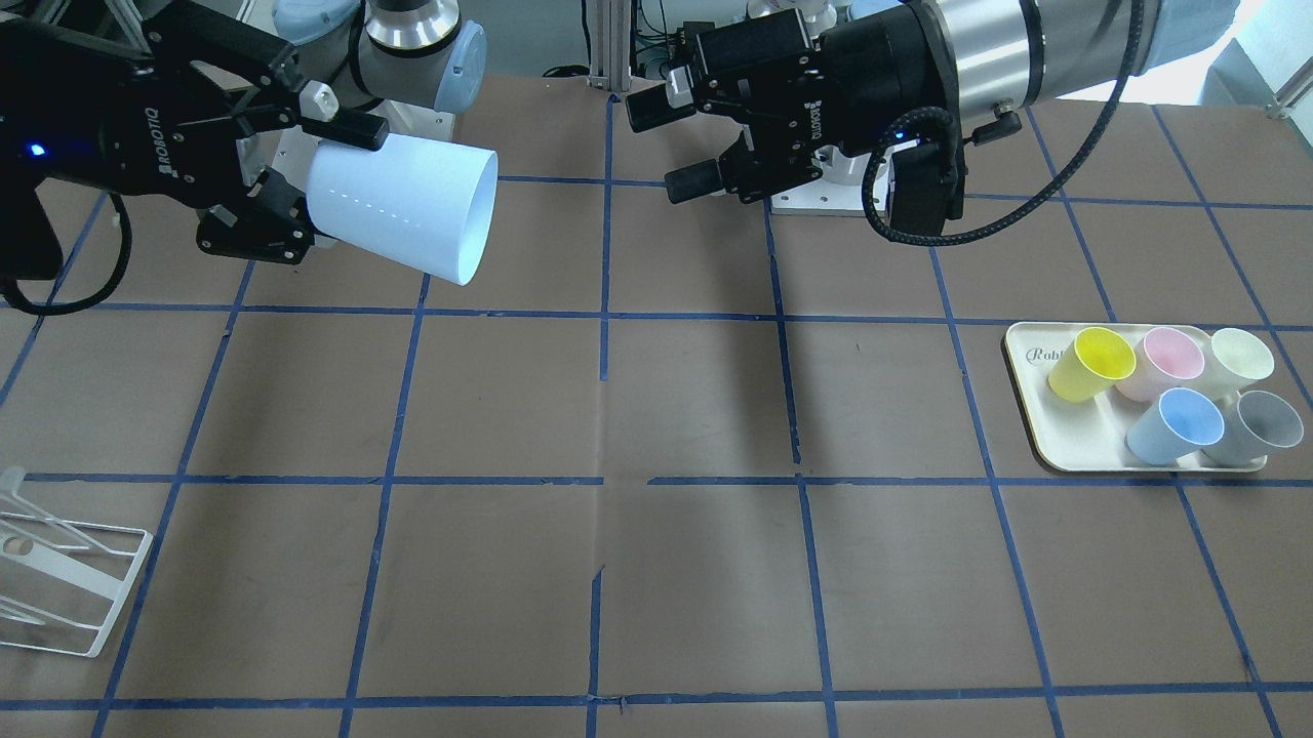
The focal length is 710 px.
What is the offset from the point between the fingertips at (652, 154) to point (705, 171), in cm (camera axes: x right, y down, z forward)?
3.5, 0.0, 3.7
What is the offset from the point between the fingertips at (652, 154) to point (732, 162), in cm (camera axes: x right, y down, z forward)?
5.4, -0.6, 3.7
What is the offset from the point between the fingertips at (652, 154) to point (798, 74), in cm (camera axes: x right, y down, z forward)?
8.0, -2.6, -5.9
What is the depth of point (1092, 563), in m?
0.831
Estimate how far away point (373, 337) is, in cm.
93.7
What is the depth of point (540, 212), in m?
1.049
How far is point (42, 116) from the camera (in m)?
0.337
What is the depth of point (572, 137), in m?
1.132
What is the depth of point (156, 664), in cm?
72.6
